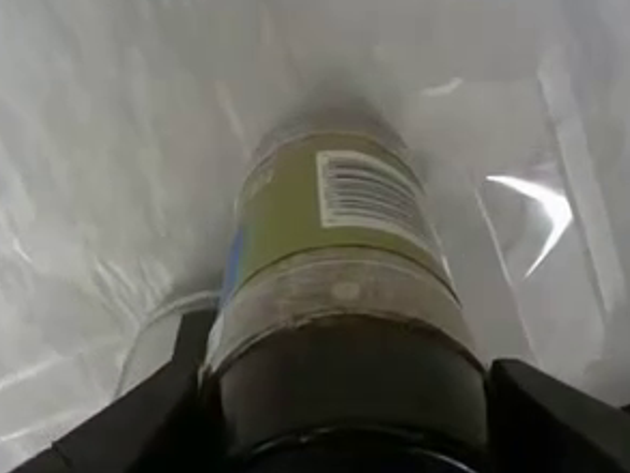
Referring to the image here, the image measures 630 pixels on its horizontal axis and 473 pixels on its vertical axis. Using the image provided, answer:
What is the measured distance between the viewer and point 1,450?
0.219 meters

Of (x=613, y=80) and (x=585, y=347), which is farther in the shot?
(x=585, y=347)

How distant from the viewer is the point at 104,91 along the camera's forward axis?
6.47 inches

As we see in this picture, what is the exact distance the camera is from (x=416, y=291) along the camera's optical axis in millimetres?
105

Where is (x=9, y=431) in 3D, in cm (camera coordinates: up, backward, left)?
(-6.2, -21.5, 9.8)

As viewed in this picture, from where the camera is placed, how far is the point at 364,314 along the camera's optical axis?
0.096m

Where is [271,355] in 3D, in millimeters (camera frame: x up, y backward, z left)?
(-16, -93, 6)

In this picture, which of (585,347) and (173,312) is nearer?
(173,312)

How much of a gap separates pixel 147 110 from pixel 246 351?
0.294ft

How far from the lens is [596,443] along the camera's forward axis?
0.076 metres

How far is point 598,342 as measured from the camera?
0.667ft

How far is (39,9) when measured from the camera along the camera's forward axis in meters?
0.155

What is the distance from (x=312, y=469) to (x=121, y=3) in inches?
4.61

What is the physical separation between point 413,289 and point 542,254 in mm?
95

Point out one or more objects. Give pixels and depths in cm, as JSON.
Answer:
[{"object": "black-lidded jar", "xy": [342, 334], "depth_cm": 9.3}]

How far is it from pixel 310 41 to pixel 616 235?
95mm

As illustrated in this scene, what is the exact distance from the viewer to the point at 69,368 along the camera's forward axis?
0.667 feet

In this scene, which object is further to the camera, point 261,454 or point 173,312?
point 173,312
